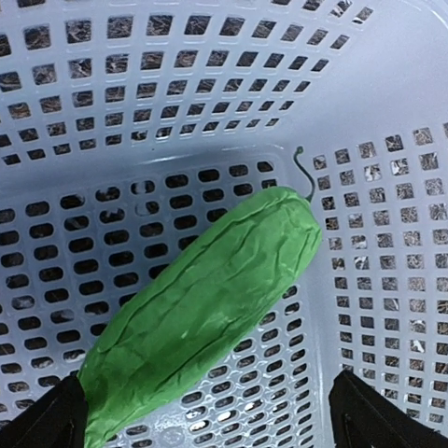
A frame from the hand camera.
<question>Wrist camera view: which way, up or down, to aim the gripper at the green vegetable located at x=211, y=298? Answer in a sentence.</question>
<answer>Move the hand up.</answer>
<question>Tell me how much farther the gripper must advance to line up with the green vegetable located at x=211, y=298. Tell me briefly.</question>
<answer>About 24 millimetres along the axis.</answer>
